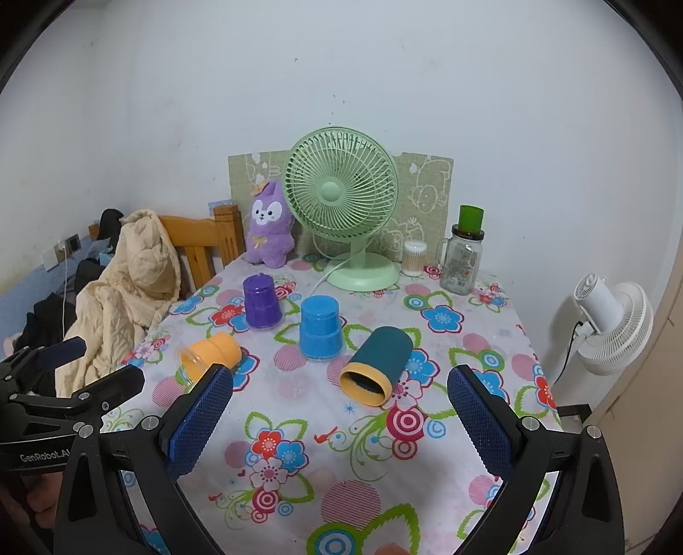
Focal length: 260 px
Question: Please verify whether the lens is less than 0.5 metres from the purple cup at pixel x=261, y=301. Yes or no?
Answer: Yes.

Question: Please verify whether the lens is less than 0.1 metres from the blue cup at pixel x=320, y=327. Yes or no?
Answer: No.

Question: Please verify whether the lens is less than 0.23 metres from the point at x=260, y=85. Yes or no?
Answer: No.

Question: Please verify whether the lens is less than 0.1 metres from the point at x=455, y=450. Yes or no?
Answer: No.

